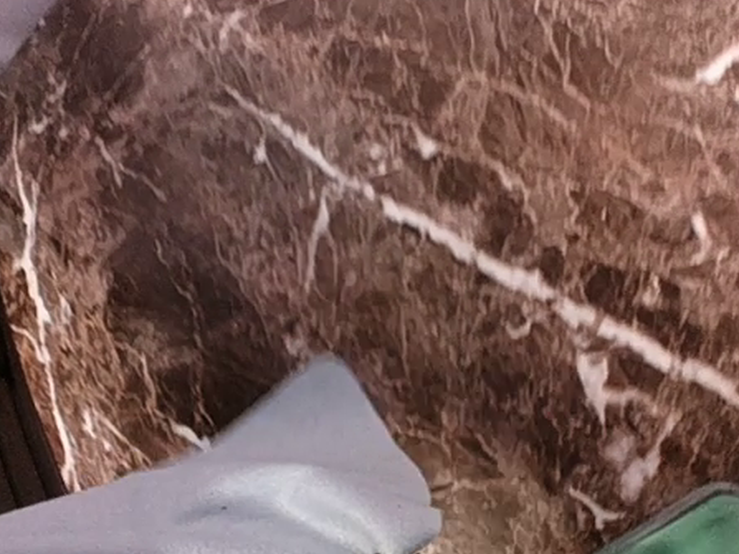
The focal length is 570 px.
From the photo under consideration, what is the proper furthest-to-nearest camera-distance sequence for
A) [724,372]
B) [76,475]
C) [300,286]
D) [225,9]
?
1. [225,9]
2. [76,475]
3. [300,286]
4. [724,372]

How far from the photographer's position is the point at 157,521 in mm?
100

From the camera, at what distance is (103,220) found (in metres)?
0.260

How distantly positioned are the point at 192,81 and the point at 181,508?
0.216 m

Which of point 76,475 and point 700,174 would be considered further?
point 76,475

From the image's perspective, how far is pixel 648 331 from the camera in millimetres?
146

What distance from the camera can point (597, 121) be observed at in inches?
6.63

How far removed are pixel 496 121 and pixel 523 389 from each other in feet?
0.292

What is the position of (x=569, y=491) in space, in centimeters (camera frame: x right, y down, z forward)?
(5.6, 6.0, 14.4)

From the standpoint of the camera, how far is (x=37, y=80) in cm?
34.4

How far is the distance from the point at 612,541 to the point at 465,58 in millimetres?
167

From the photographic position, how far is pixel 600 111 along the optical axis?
0.553ft

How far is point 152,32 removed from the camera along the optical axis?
11.36 inches

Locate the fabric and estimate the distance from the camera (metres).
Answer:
[205, 541], 0.098 metres

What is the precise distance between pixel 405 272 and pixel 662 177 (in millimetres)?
87

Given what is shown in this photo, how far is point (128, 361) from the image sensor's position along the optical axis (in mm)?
228

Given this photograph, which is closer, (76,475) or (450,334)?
(450,334)

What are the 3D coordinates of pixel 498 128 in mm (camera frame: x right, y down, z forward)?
(43, -50, 183)
